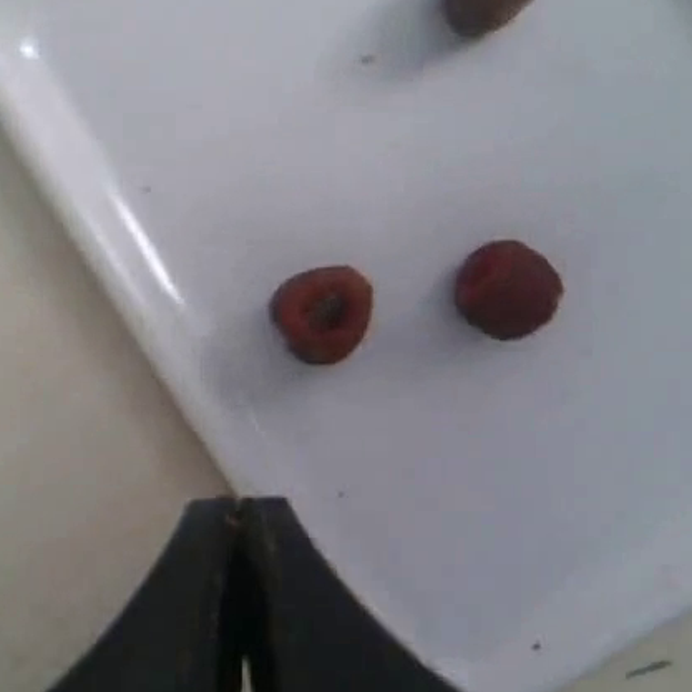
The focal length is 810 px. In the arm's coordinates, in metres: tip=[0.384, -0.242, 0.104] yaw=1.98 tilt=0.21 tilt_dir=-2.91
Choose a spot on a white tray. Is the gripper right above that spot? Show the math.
White tray: at (530, 501)
Spot straight below the gripper: (215, 386)
Gap right in the picture ~ 0.093 m
Gap up in the picture ~ -0.035 m
Picture right, in the arm's axes = (cos(yaw), sin(yaw)) = (cos(1.98), sin(1.98)) = (-0.398, 0.917)
Picture up, in the arm's axes = (-sin(yaw), cos(yaw)) = (-0.917, -0.398)
Move = gap right * picture right + gap up * picture up = 0.093 * (-0.398, 0.917) + (-0.035) * (-0.917, -0.398) = (-0.005, 0.099) m
New position = tip + move = (0.384, -0.242) + (-0.005, 0.099) = (0.379, -0.143) m
Length of the move = sqrt((-0.005)**2 + 0.099**2) = 0.099 m
Lined up (within 0.02 m)? 0.099 >= 0.02, so no
